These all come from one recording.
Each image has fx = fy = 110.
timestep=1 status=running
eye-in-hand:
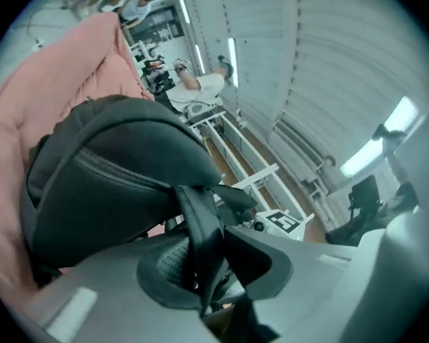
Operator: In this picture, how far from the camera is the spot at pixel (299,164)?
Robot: 1.86 m
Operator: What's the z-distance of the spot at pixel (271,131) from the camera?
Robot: 2.24 m
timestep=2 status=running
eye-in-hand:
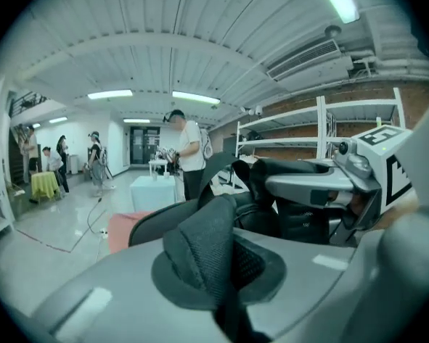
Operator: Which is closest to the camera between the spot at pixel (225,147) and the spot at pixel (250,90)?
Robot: the spot at pixel (250,90)
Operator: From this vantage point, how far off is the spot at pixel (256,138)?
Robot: 2.37 m
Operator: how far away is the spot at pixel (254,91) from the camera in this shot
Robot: 2.50 m
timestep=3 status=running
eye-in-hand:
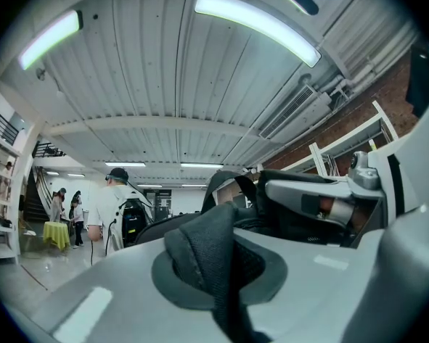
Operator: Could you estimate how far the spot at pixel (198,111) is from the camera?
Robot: 1.76 m
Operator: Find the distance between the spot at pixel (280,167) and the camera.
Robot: 2.52 m
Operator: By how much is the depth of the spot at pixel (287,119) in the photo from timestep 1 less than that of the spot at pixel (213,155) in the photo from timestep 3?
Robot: 1.33 m
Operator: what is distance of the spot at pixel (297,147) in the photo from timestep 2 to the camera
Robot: 1.88 m
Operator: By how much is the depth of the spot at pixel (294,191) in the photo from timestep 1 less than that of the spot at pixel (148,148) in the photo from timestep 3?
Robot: 0.56 m
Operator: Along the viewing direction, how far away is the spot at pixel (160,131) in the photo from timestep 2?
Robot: 4.85 m
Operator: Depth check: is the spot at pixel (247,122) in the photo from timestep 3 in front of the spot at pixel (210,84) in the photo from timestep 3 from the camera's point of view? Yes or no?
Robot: no
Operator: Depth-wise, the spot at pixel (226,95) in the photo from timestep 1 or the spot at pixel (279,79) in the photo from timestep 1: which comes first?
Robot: the spot at pixel (279,79) in the photo from timestep 1
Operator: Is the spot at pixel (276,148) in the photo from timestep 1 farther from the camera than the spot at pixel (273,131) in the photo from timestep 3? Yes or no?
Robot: yes
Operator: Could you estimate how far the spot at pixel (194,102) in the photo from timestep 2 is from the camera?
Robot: 3.42 m
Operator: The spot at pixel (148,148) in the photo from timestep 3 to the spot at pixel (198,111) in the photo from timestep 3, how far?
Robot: 1.78 m
